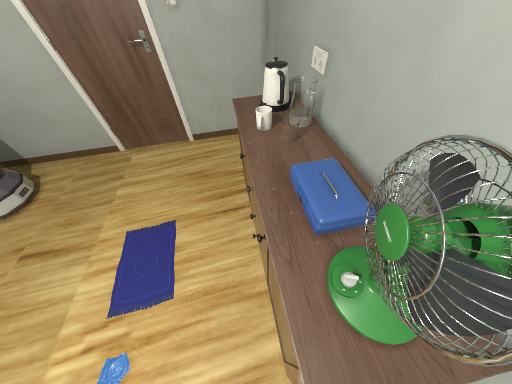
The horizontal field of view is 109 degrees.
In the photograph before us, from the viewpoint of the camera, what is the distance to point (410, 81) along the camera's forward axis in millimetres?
483

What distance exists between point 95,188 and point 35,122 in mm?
935

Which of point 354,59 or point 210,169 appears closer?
point 354,59

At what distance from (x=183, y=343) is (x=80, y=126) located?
237.7 cm

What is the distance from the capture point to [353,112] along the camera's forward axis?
0.72 m

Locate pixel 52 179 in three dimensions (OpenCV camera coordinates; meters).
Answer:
(-2.205, -0.135, 1.995)

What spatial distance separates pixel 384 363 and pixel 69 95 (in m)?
2.81

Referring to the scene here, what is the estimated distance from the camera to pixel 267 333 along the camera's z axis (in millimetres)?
1039

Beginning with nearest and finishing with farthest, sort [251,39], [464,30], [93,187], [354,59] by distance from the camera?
[464,30]
[354,59]
[251,39]
[93,187]

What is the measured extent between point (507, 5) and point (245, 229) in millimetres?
1416

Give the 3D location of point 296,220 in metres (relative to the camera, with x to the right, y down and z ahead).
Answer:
(0.129, 0.091, 0.588)

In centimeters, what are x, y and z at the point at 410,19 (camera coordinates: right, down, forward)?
(38.4, -42.8, 45.7)

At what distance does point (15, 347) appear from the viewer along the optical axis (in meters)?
1.05

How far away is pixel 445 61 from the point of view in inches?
15.82

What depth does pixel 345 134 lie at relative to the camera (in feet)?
2.60

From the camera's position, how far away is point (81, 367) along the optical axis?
982 millimetres

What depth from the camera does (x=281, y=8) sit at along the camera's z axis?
4.075ft

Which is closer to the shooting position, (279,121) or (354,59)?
(354,59)

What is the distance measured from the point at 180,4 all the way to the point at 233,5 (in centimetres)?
42.6

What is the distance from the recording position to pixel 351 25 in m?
0.65

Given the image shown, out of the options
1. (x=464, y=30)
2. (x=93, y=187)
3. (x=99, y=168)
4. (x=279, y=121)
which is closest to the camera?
(x=464, y=30)

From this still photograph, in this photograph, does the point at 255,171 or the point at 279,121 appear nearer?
the point at 255,171

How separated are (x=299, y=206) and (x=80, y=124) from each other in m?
2.58
